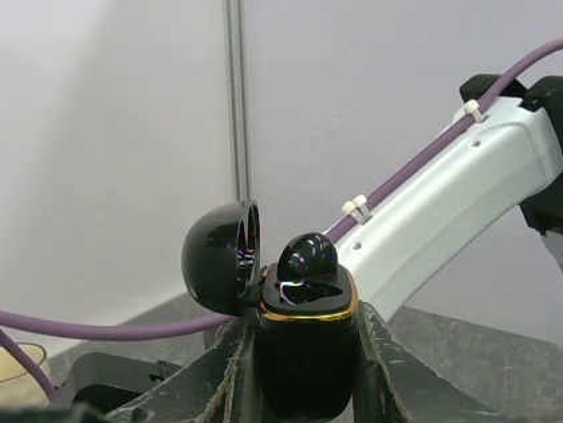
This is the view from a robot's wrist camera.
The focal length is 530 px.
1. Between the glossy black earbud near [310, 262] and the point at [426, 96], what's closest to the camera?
The glossy black earbud near [310, 262]
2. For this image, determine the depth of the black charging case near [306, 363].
0.119 m
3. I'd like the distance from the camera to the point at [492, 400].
0.638 m
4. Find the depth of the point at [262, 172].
1.095 m
